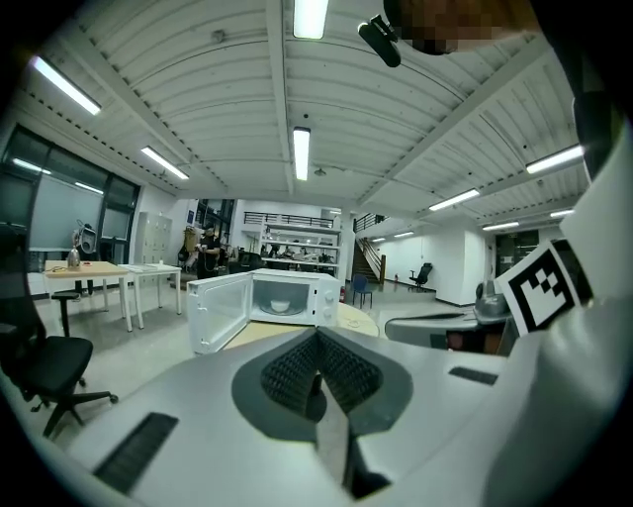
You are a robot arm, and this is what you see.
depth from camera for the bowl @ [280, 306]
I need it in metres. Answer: 0.74
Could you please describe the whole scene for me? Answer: This is a wide-angle view of a large indoor workspace with bright strip lights on a white ceiling. A white microwave with its door open sits on a table ahead of the gripper, with a pale bowl inside it. Desks and an office chair are on the left, and shelves, a staircase and a person are further back.
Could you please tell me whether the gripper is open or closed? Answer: The gripper looks closed, with its fingertips meeting.
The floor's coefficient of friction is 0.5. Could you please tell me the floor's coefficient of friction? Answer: The floor's coefficient of friction is 0.5.
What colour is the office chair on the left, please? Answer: The office chair on the left is black.
